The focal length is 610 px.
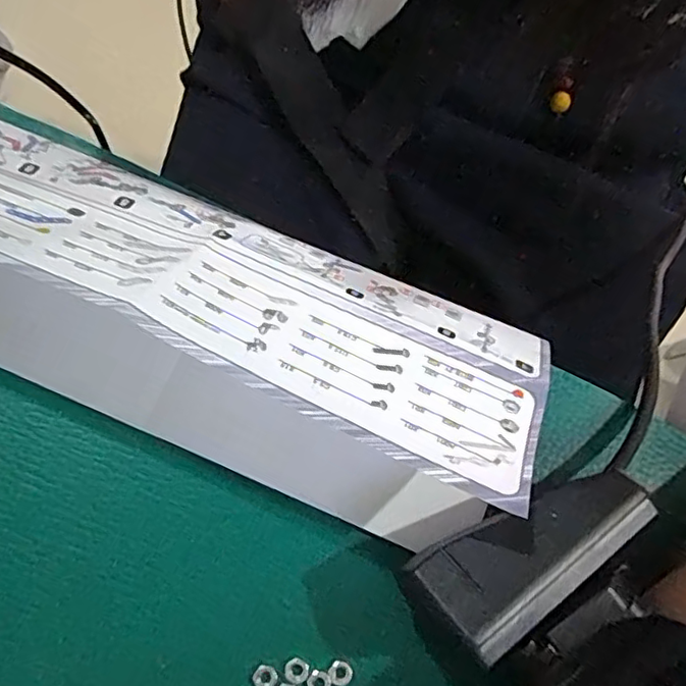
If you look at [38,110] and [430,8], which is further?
[38,110]

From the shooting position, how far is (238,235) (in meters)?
0.21

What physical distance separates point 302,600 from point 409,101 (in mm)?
272

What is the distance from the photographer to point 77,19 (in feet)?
1.82

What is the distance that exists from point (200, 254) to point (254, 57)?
0.705 feet

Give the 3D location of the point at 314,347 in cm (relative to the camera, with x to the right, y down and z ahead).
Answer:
(-0.8, 0.2, 17.7)

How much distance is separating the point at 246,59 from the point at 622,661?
351 mm

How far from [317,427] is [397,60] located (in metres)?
0.23

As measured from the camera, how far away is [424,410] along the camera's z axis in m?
0.17

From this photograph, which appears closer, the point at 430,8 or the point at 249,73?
the point at 430,8

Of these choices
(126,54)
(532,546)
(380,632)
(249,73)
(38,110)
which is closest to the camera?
(532,546)

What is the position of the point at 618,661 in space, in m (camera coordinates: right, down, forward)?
(0.066, 0.076, 0.143)

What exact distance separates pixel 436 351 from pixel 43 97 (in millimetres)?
468

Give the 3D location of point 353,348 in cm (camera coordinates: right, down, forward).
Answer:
(0.3, 0.2, 18.2)

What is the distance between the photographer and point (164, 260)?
7.22 inches

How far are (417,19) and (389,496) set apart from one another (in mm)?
254

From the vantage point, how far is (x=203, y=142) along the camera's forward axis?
0.43 meters

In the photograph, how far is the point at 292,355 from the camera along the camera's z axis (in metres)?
0.17

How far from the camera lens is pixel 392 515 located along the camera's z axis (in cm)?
19.4

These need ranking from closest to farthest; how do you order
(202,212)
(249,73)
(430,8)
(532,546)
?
(532,546)
(202,212)
(430,8)
(249,73)

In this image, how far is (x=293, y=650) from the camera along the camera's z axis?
18.0 cm

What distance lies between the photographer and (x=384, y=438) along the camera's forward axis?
0.514 feet

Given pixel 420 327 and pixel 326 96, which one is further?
pixel 326 96
